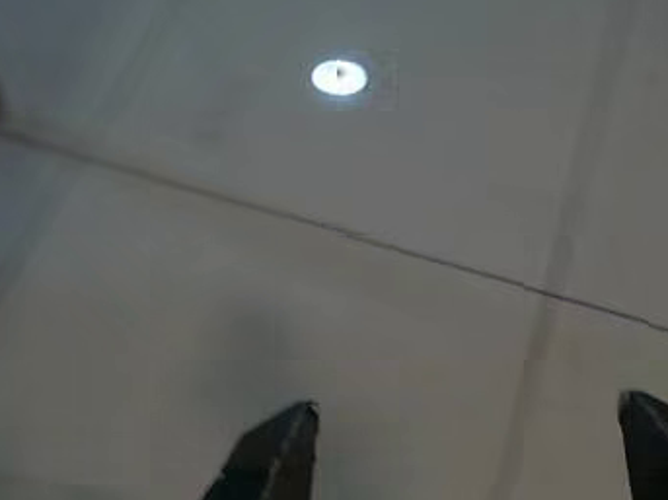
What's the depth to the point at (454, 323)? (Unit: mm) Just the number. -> 817
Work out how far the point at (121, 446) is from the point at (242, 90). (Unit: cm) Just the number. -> 43.3
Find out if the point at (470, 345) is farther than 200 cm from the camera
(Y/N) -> N
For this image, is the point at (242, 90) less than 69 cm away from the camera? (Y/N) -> N
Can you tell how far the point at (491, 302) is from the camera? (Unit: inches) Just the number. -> 32.6
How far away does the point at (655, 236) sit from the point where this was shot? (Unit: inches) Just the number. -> 33.8
